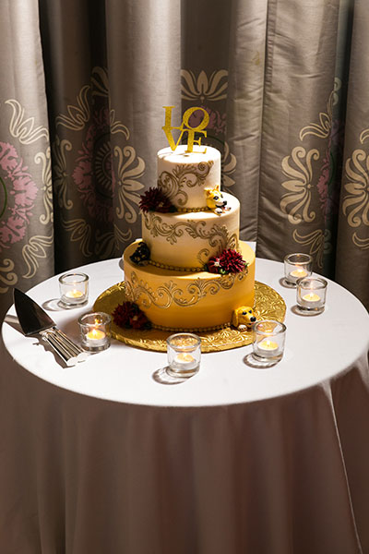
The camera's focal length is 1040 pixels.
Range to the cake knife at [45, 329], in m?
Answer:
2.09 m
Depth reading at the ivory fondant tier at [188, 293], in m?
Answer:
2.06 m
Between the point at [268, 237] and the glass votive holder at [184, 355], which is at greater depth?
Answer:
The point at [268, 237]
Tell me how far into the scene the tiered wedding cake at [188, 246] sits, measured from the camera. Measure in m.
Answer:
2.06 m
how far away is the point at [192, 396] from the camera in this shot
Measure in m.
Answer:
1.86 m
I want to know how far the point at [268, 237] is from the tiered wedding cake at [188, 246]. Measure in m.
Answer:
0.69 m
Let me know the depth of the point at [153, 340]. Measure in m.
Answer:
2.06 m
